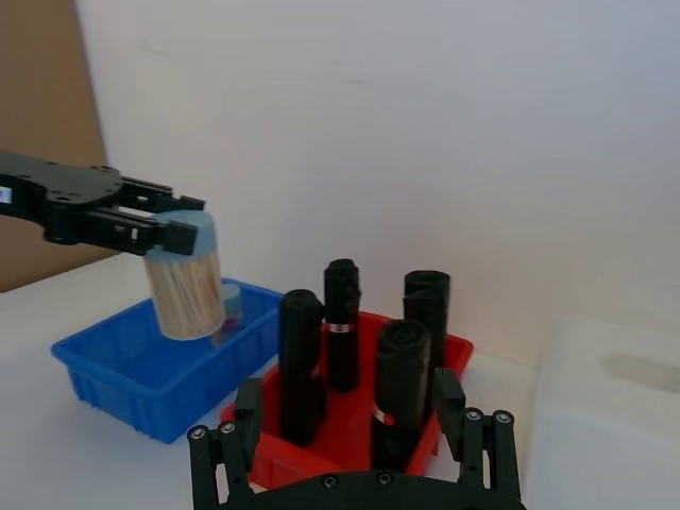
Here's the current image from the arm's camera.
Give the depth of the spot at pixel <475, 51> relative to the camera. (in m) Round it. ~0.47 m
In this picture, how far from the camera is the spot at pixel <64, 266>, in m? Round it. ~0.83 m
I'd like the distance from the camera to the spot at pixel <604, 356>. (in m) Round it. ~0.44 m
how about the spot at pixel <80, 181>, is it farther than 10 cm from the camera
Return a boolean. True
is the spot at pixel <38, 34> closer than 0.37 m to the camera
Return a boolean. False
